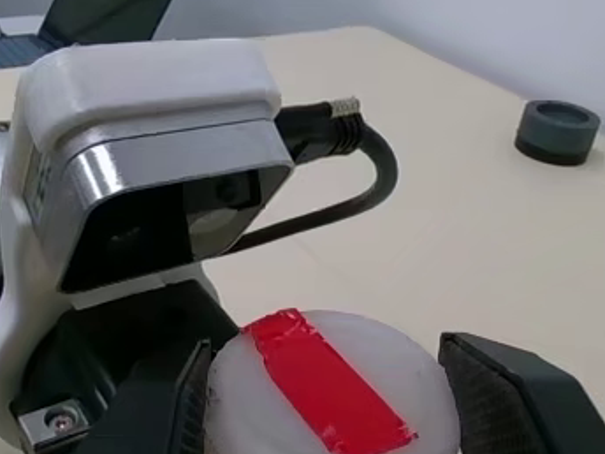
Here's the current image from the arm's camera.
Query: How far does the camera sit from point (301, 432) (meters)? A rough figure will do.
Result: 0.09 m
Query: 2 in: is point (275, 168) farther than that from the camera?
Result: yes
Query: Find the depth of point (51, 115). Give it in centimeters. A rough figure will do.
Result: 12 cm
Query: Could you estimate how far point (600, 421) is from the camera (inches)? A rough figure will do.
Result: 3 in
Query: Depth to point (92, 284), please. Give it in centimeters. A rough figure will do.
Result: 15 cm
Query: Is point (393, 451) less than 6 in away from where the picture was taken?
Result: yes
